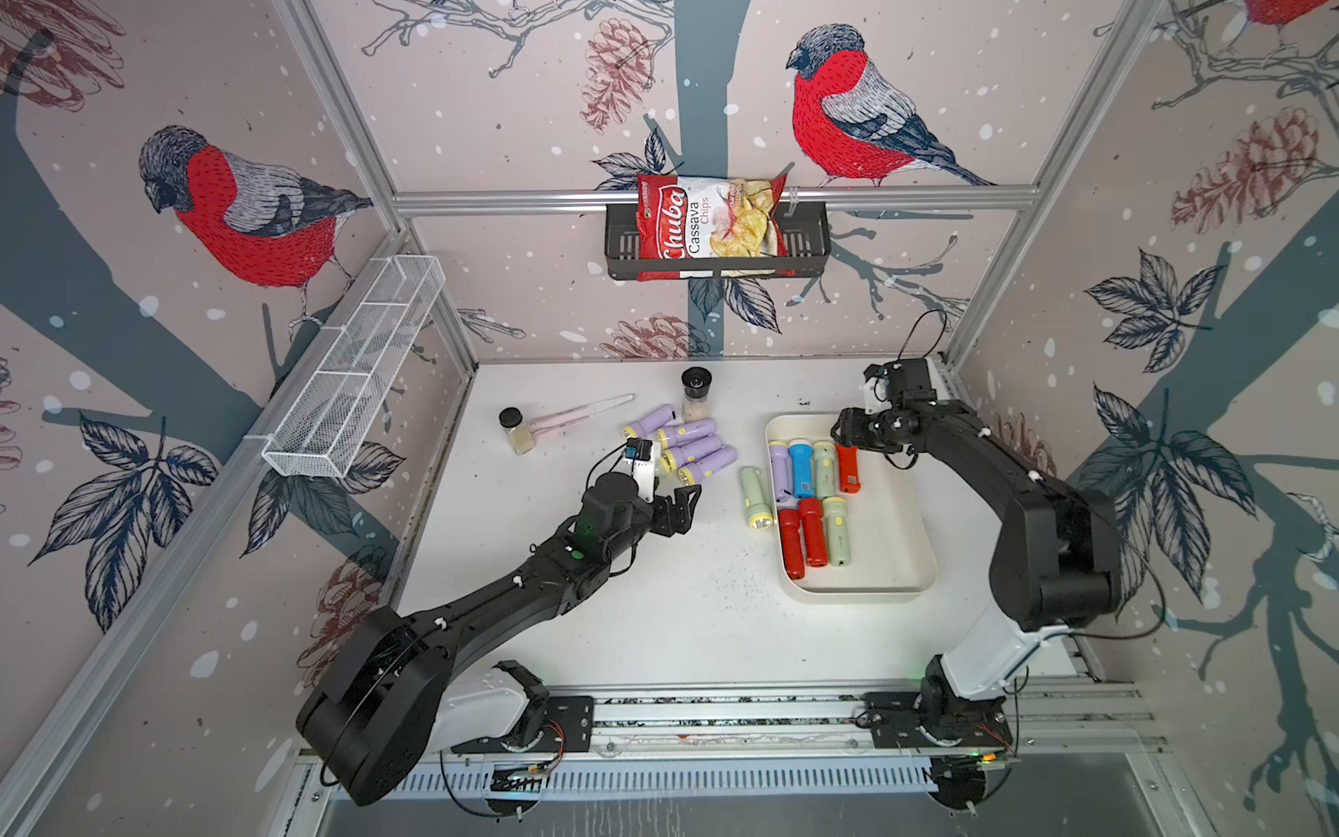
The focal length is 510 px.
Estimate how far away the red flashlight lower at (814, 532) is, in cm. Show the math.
Actual size ≈ 12.3 cm
Endpoints: (811, 498), (818, 566)
Size in the image = √((818 − 811)² + (566 − 498)²) = 68 px
Depth = focal length × actual size ÷ size in the image = 510 × 12.3 ÷ 68 = 92.2 cm
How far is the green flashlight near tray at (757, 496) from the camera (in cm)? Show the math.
Actual size ≈ 13.1 cm
Endpoints: (753, 464), (761, 529)
Size in the image = √((761 − 753)² + (529 − 464)²) = 65 px
Depth = focal length × actual size ÷ size in the image = 510 × 13.1 ÷ 65 = 102.8 cm
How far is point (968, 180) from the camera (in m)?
0.95
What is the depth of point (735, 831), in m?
0.67
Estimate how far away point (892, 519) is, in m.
0.96
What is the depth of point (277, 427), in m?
0.66
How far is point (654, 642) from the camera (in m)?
0.83
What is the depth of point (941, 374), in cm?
123.7
